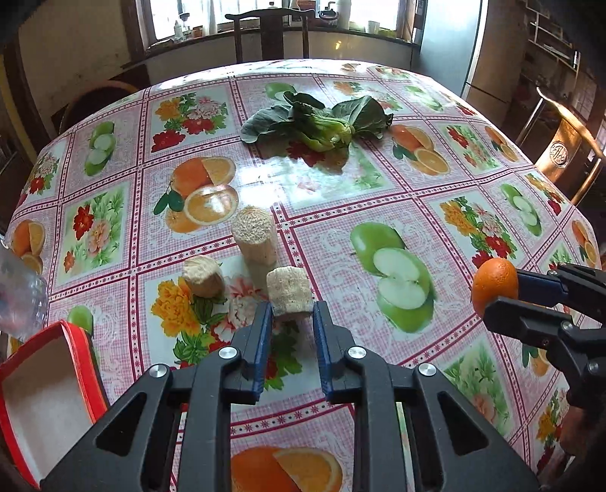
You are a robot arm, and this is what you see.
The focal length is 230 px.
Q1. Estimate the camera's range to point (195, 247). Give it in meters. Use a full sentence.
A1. The distance between the lens and point (195, 247) is 0.161 meters.

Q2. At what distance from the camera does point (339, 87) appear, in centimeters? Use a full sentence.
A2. Along the camera's viewing axis, point (339, 87) is 27.9 centimeters out.

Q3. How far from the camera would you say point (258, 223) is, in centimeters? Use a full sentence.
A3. The distance between the lens and point (258, 223) is 13.4 centimeters.

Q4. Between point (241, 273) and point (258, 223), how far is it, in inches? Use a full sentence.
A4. Taking depth into account, point (258, 223) and point (241, 273) are 1.5 inches apart.

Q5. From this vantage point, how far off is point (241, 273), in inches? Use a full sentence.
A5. The estimated depth of point (241, 273) from the camera is 5.9 inches.

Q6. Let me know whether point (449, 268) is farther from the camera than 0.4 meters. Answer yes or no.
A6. no

